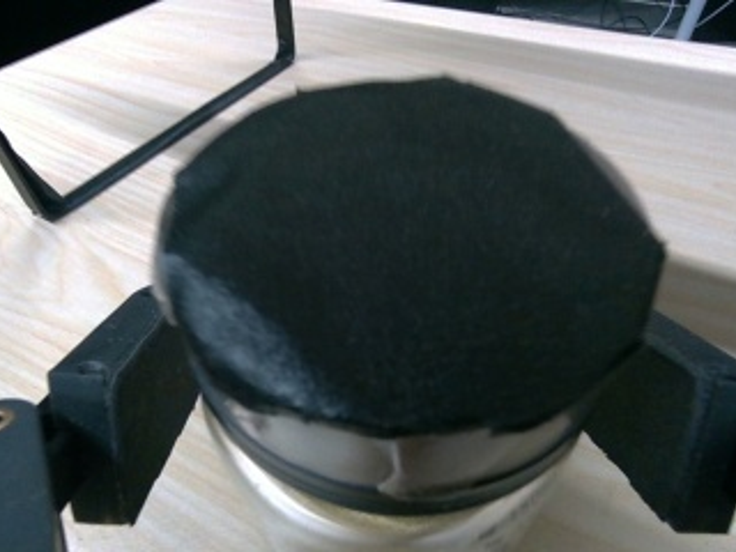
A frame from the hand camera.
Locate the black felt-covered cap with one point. (405, 242)
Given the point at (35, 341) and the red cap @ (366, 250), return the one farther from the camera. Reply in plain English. There isn't a red cap in this view.
